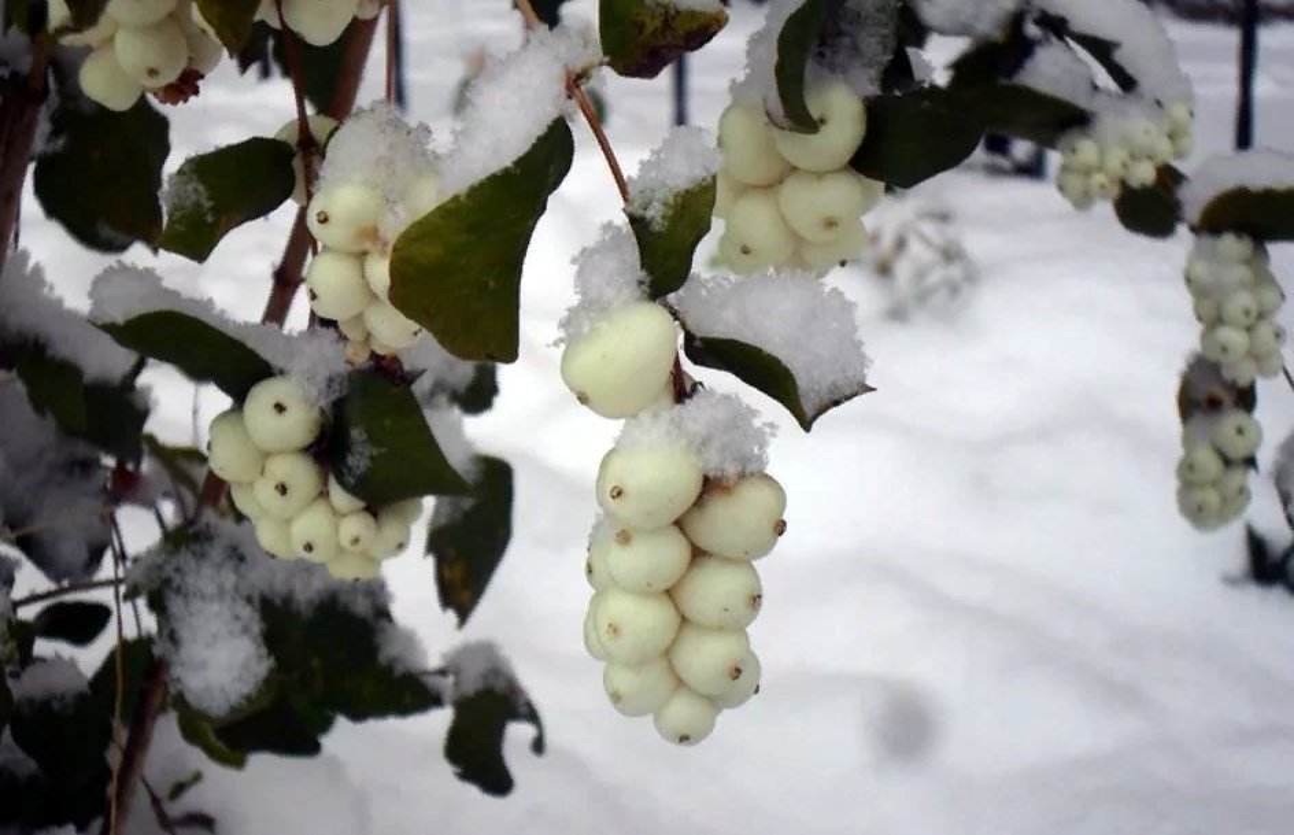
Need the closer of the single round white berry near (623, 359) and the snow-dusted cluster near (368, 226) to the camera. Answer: the single round white berry
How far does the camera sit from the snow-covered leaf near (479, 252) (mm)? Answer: 189 mm
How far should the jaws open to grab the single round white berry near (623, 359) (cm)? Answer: 1.2 cm
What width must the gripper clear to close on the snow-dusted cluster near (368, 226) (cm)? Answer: 1.4 cm
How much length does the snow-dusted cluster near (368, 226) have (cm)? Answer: 2.9 cm
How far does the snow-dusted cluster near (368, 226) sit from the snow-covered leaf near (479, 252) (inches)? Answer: 1.2 in
